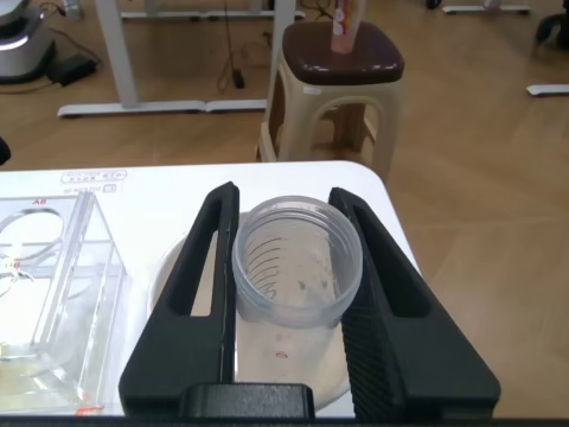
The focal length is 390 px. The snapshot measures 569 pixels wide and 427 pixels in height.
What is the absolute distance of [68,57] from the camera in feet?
5.511

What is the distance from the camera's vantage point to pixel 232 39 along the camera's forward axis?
79.40 inches

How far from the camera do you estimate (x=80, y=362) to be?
0.565ft

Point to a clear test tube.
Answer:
(298, 261)

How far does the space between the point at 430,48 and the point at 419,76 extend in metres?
0.317

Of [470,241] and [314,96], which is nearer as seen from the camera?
[314,96]

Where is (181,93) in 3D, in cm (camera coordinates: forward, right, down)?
(166.0, -45.0, -52.7)

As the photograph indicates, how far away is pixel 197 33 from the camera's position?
6.677 ft

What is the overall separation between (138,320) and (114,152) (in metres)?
1.311

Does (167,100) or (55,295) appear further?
(167,100)

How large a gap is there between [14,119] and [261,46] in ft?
3.924

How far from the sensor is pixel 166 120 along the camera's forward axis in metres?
1.512

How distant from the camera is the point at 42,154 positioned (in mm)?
1337

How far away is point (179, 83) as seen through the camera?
1710mm

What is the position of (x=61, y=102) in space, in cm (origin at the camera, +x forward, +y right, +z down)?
(154.6, -93.9, -46.7)

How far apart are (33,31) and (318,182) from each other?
1942mm

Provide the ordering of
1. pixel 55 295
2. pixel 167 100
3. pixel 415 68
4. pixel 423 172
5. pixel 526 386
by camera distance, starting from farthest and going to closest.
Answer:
1. pixel 415 68
2. pixel 167 100
3. pixel 423 172
4. pixel 526 386
5. pixel 55 295

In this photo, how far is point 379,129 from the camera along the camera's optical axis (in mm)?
1073
